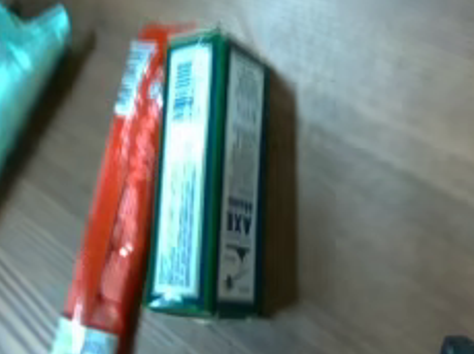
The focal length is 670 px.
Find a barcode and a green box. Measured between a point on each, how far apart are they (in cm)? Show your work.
Barcode: pixel (143, 50), depth ≈ 27.5 cm
Green box: pixel (207, 256), depth ≈ 20.6 cm
Gap across the image ≈ 7.5 cm
Depth gap = 27.5 - 20.6 = 6.9 cm
Total distance = √(gap across the image² + depth gap²) = √(7.5² + 6.9²) = 10.2 cm
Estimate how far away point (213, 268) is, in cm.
20.7
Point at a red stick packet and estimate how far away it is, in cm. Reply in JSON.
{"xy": [106, 291], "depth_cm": 25.5}
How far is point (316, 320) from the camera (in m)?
0.219
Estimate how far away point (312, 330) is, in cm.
21.9
